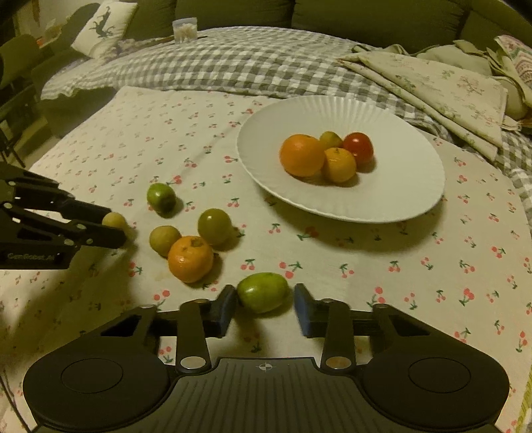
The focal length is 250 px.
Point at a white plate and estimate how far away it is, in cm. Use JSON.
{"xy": [392, 200], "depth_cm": 19.4}
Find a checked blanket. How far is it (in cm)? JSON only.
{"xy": [233, 63], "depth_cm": 36.9}
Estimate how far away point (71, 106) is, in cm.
64.9
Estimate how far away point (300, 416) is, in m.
0.04
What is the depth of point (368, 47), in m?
0.54
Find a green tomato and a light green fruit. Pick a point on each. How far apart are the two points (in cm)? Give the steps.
Green tomato: at (214, 225), depth ≈ 18.5 cm
Light green fruit: at (263, 291), depth ≈ 13.7 cm
Difference across the image ≈ 5.3 cm
Depth difference = 18.5 − 13.7 = 4.8 cm
Straight-line distance = √(difference across the image² + depth difference²) = √(5.3² + 4.8²) = 7.2 cm
